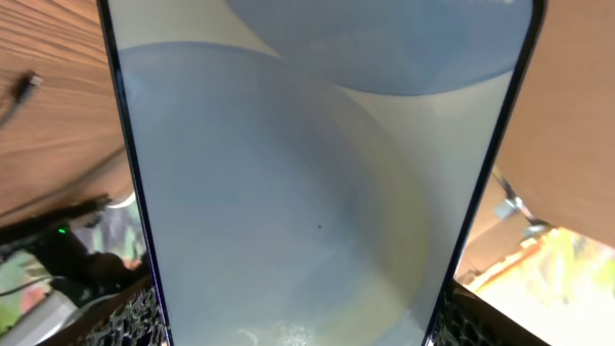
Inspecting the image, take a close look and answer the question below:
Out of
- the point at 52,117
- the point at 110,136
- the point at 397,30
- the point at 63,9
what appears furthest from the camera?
the point at 110,136

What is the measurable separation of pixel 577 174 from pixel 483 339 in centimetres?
71.7

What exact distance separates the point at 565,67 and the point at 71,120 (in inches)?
24.89

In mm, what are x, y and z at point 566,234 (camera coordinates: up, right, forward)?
(-189, 792, 1011)

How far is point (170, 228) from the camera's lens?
0.260ft

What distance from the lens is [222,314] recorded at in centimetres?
8.9

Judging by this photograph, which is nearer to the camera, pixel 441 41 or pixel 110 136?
pixel 441 41

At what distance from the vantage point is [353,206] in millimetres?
76

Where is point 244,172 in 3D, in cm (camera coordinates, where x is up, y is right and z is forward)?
(0.0, -1.4, 7.3)

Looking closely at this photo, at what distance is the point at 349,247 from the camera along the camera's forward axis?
0.265 ft

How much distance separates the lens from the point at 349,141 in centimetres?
7.1

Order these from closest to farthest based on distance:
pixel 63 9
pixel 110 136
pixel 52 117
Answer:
1. pixel 63 9
2. pixel 52 117
3. pixel 110 136

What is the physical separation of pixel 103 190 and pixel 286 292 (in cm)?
68.6

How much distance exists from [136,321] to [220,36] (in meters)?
0.064

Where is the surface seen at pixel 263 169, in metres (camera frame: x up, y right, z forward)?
(0.001, -0.010, 0.073)

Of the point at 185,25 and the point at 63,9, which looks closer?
the point at 185,25

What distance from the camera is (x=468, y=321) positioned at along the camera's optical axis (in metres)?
0.075

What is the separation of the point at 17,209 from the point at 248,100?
1.789ft

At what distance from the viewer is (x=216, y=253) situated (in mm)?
82

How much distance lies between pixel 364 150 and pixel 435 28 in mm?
27

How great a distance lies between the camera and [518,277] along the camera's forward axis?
103.6cm

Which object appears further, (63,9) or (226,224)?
(63,9)

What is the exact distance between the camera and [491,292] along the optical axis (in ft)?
3.435
